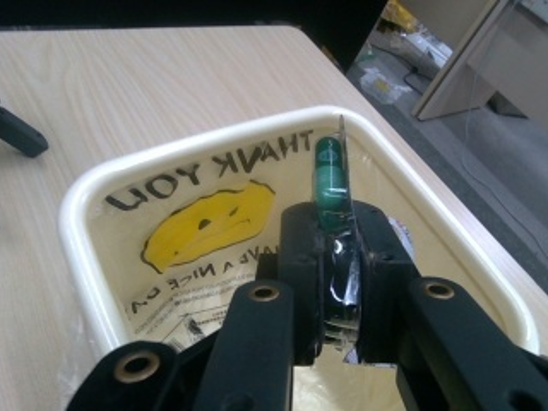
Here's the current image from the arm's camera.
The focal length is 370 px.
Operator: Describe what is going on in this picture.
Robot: A black gripper holds a thin item in clear, shiny packaging with a green part over a cream plastic bin. The bin sits on a light wood-grain table and has a clear plastic bag with printed words and a yellow drawing inside it. Part of a cluttered floor can be seen beyond the table.
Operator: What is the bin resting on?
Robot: The bin is resting on a table with a light wood-grain top.
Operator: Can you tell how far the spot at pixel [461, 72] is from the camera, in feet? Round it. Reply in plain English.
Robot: Looking through the camera, the spot at pixel [461, 72] is about 5 ft away.
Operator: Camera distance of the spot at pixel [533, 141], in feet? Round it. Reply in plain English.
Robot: Relative to the camera, the spot at pixel [533, 141] sits at a depth of 6 ft.
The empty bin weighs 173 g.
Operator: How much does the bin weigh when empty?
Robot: 173 g
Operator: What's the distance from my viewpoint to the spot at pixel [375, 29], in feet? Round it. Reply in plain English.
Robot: Relative to the camera, the spot at pixel [375, 29] sits at a depth of 7 ft.
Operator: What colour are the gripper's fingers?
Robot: The gripper's fingers are black.
